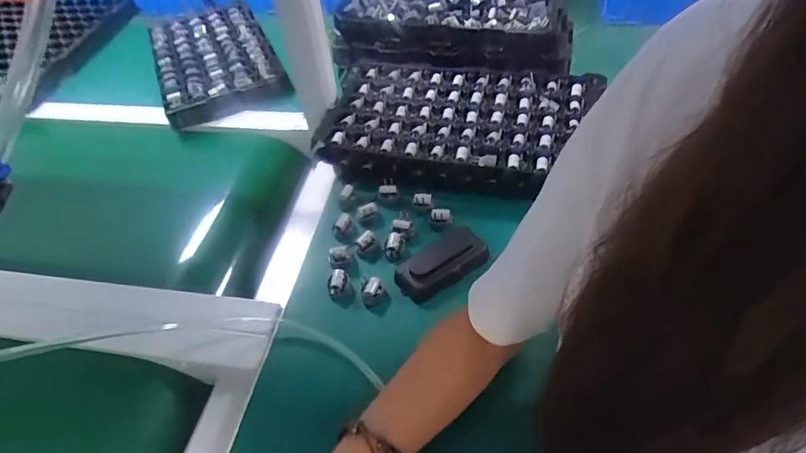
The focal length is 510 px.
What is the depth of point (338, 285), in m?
0.56
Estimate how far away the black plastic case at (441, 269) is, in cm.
57.1
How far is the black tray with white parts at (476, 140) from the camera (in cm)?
70.4
